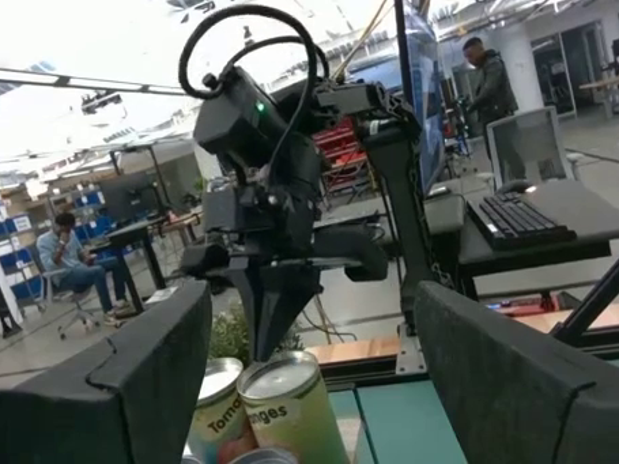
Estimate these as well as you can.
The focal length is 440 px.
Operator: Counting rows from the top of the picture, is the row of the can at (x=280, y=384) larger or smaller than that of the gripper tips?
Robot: larger
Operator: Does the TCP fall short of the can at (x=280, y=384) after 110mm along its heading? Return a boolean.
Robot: true
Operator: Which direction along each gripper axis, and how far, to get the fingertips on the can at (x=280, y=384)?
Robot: left: 6mm / down: 173mm / forward: 176mm
